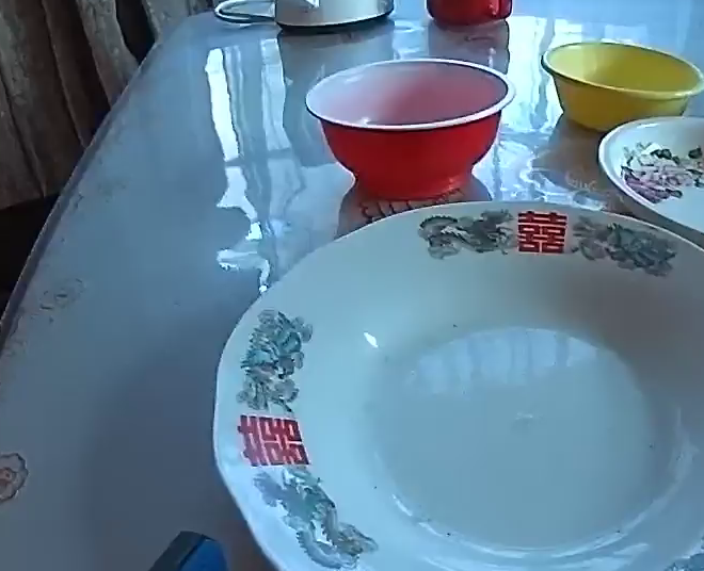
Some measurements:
Given the surface at x=104, y=246 and the surface at x=525, y=554, return the one closer to the camera. the surface at x=525, y=554
Given the surface at x=261, y=488 and the surface at x=649, y=181, return the one closer to the camera. the surface at x=261, y=488
Given the surface at x=694, y=44 and the surface at x=654, y=263, return the one closer to the camera. the surface at x=654, y=263
So how far away from us is the surface at x=10, y=278 in this picture, in cm? A rough figure will do. 107 centimetres
